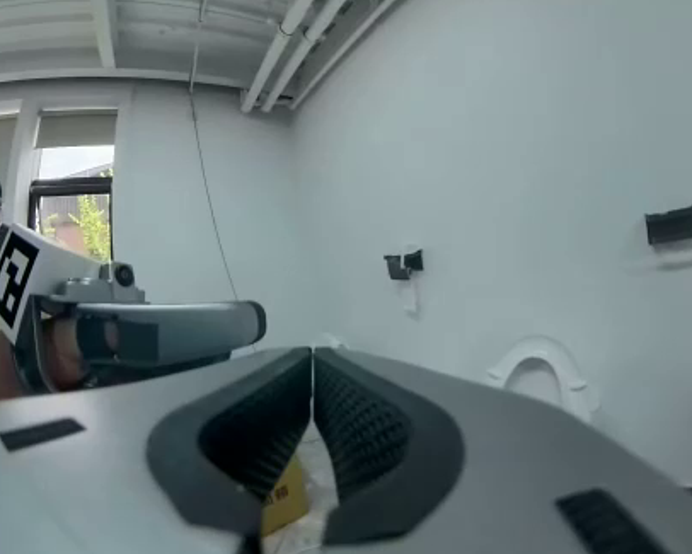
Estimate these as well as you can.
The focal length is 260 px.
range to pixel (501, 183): 0.94 metres.
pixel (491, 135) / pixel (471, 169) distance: 0.17 metres.
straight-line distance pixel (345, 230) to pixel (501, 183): 1.06 metres.
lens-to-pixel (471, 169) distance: 1.03 metres.
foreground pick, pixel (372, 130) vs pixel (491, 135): Pixel (491, 135).
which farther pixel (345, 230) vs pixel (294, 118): Pixel (294, 118).
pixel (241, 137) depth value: 1.86 metres.
